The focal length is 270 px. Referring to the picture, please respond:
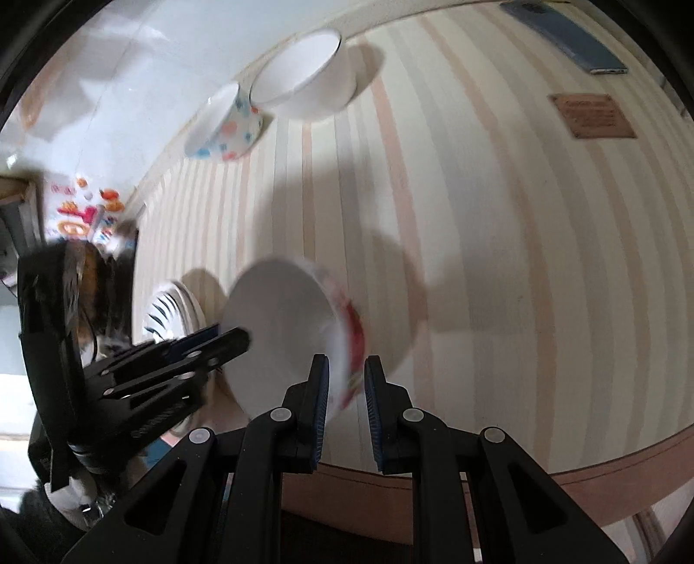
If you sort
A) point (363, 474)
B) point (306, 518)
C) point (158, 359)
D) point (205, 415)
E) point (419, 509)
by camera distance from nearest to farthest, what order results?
point (419, 509) < point (158, 359) < point (363, 474) < point (306, 518) < point (205, 415)

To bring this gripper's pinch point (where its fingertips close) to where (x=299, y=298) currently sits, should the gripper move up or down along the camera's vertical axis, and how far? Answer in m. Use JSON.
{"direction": "up", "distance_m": 0.034}

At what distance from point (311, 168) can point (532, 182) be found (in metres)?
0.189

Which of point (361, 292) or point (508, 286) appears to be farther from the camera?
point (361, 292)

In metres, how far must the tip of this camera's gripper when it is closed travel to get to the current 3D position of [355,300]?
0.076

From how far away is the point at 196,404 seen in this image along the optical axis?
10.4cm

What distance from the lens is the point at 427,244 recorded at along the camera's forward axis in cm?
17.4

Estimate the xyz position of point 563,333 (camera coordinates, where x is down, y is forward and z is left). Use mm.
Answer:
(24, 123, -133)

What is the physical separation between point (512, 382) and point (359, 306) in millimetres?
120

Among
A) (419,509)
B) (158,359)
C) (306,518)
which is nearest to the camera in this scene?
(419,509)

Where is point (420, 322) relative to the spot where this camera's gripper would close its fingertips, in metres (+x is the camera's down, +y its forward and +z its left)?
(-0.018, 0.043, -0.048)

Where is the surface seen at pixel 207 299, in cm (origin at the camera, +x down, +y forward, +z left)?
(0.6, 30.0, 16.9)

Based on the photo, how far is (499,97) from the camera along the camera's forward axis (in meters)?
0.146

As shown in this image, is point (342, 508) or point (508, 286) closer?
point (508, 286)

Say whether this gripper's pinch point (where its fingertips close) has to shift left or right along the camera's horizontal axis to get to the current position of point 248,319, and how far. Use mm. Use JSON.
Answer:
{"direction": "left", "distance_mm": 64}

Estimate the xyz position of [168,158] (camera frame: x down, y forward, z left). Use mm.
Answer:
(-275, 405, 358)

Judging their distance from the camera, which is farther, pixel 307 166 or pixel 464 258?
pixel 307 166

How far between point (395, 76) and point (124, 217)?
2.537 feet

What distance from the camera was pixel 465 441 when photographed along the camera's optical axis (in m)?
0.066

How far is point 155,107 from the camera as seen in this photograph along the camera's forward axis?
0.280 m

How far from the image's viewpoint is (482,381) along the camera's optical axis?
0.483 ft

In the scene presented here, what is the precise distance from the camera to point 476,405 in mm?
147

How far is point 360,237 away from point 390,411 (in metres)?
0.145

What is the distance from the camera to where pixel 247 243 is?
269 millimetres

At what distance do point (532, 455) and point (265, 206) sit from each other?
31.7cm

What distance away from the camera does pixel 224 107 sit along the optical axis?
0.262 metres

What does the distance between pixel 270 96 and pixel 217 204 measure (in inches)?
6.45
